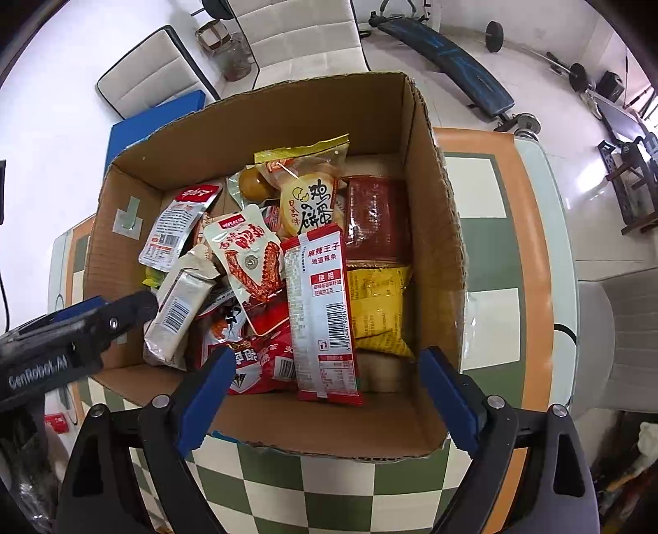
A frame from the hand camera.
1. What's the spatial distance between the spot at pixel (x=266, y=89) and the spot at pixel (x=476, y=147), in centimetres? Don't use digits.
Twenty-five centimetres.
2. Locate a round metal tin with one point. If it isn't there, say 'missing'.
missing
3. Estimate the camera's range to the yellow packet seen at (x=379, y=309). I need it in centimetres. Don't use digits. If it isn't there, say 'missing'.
Twenty centimetres.
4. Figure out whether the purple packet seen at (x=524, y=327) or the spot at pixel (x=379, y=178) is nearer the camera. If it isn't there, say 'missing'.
missing
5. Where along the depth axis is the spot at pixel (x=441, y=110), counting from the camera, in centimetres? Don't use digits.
One hundred nine centimetres.
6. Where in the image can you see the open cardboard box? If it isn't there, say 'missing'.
(x=441, y=231)
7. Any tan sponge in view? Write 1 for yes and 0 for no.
0
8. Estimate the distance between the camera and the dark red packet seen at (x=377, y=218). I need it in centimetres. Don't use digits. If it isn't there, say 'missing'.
Twenty-three centimetres.
